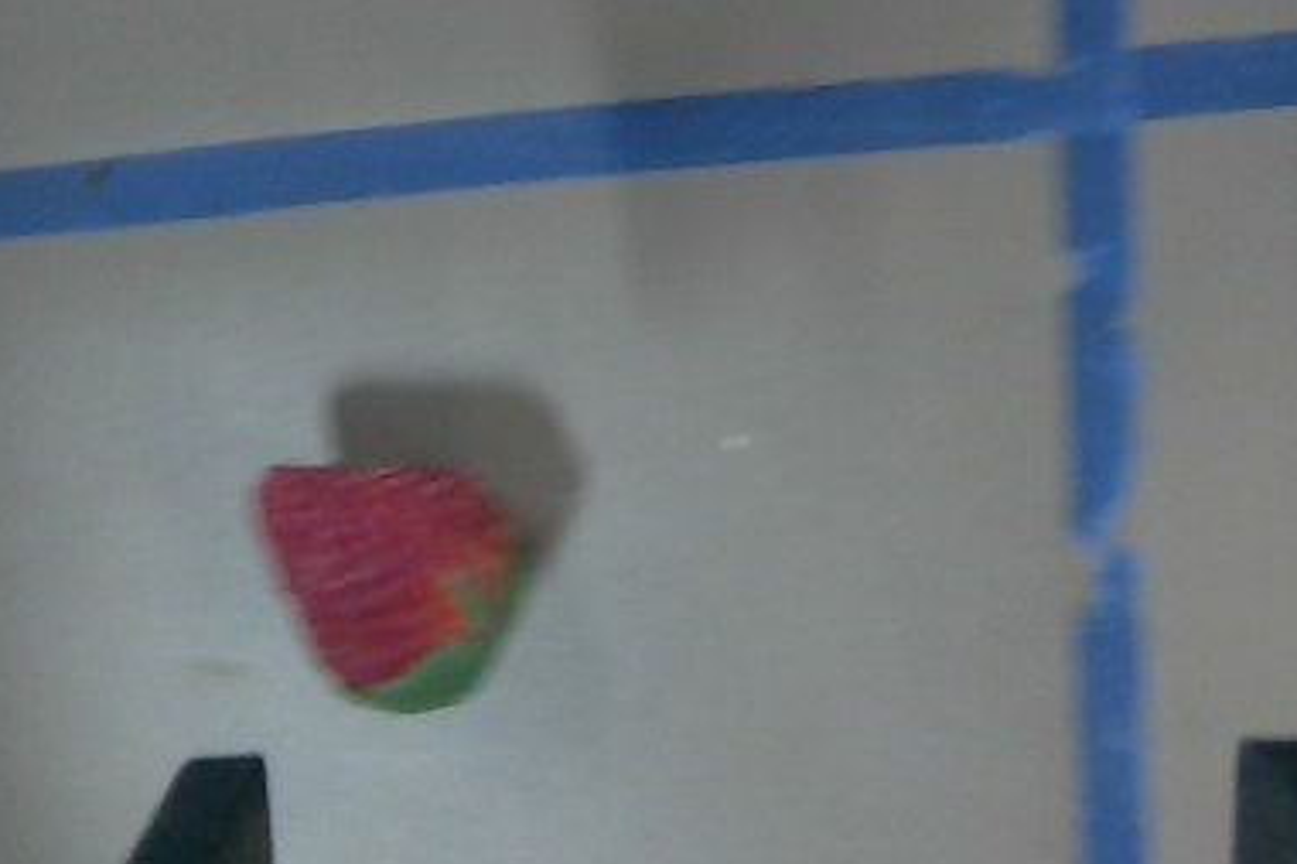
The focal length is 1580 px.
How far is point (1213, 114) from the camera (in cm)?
20.8
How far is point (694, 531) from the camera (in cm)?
22.4
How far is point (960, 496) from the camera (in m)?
0.220
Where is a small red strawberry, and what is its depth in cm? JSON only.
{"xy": [394, 558], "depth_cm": 21.3}
